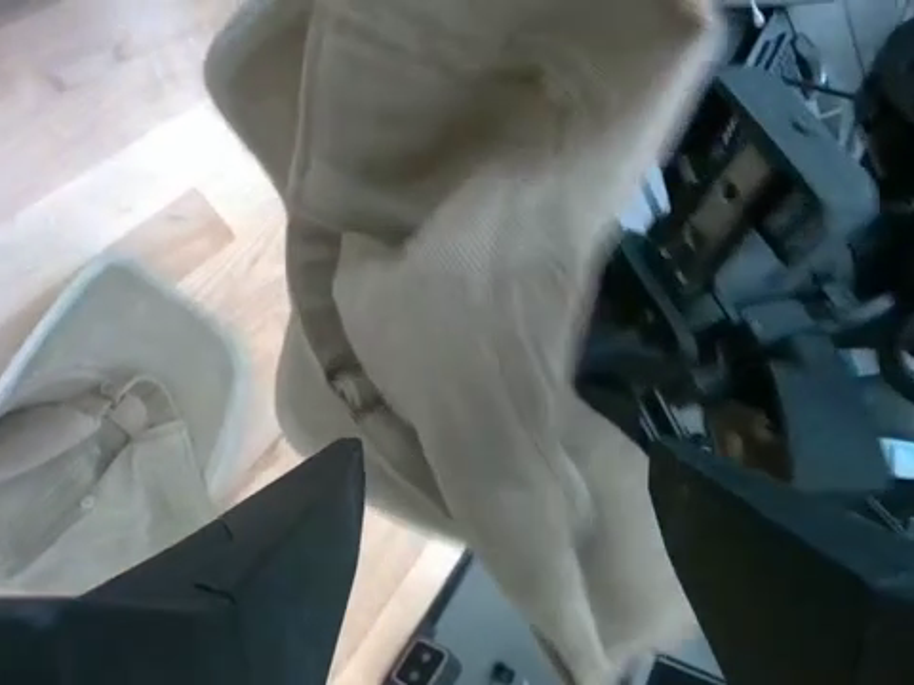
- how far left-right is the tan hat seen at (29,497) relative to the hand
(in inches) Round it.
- 10 inches left.
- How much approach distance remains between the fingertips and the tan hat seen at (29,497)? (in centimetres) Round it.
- 22 centimetres.
